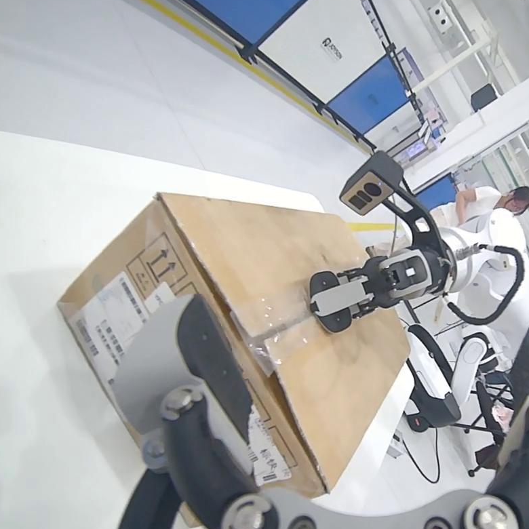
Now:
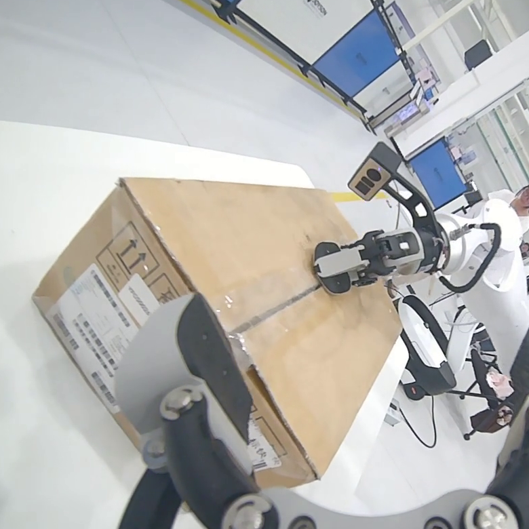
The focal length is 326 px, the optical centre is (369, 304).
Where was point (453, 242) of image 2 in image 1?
[460, 262]
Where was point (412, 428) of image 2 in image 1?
[414, 462]
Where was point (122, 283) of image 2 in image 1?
[149, 291]
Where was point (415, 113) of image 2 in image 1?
[423, 150]
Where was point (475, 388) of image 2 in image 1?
[480, 422]
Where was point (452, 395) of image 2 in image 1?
[457, 429]
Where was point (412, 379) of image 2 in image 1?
[416, 410]
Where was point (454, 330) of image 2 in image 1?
[459, 361]
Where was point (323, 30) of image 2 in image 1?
[338, 73]
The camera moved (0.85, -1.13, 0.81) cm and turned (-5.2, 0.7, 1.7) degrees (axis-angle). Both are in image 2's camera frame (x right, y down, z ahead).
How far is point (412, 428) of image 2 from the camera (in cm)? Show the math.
Match in image 1: (414, 462)
Lens distortion: small
Corrected for the turn = (414, 462) rotated by (5.2, -0.7, -1.7) degrees = (412, 425)
Disparity in y = 425 − 428 = -3 px, too small to triangulate
Depth ≈ 216.1 cm
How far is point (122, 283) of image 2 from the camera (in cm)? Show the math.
Match in image 1: (149, 291)
Lens distortion: too large to triangulate
Depth ≈ 21.8 cm
